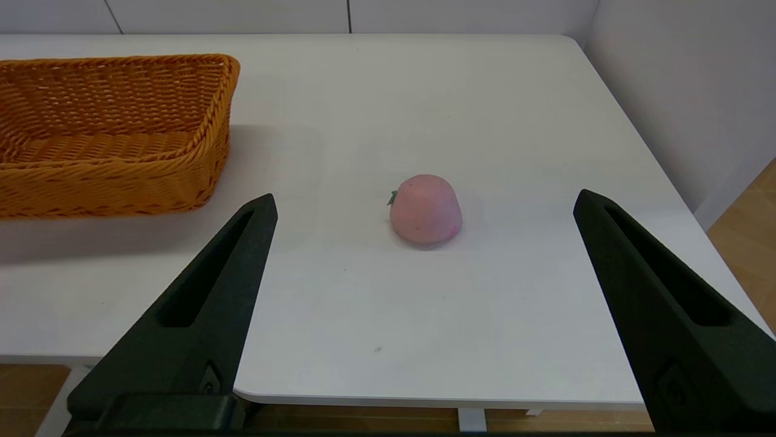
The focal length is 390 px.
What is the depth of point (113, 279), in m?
0.317
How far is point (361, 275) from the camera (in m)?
0.317
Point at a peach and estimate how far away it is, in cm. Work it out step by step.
Position in the image: (425, 210)
Edges: (412, 177), (435, 246)
Size in pixels = √((435 − 412)² + (246 − 177)²) = 73 px
Real size ≈ 6.2 cm
Distance = focal length × real size ÷ size in pixels = 390 × 6.2 ÷ 73 = 33.1 cm
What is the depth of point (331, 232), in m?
0.350
